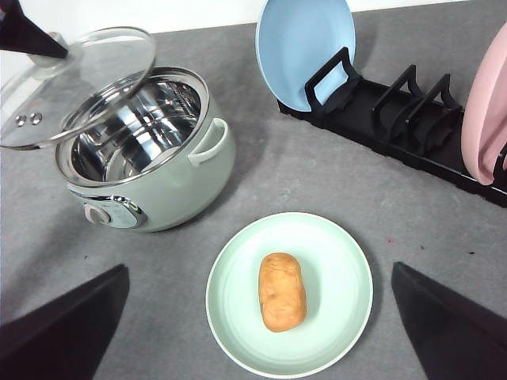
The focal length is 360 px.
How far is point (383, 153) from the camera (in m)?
0.53
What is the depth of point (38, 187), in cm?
70.0
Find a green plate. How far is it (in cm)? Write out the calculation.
Location: (337, 272)
Edge pixels: (205, 295), (372, 295)
Apparent size = 372 - 205 = 167 px
Physical size ≈ 19.8 cm
Depth = focal length * physical size / apparent size = 360 * 19.8 / 167 = 42.7 cm
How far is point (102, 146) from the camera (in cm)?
56.4
